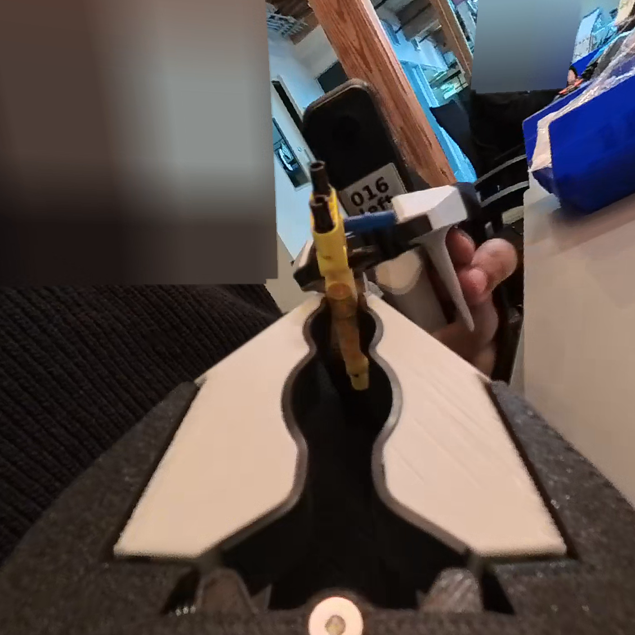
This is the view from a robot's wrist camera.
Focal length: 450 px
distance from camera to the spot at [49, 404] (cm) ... 20
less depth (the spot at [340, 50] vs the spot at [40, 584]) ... spot at [40, 584]
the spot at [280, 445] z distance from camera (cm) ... 8
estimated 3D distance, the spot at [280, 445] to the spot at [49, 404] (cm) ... 16
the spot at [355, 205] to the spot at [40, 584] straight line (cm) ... 26
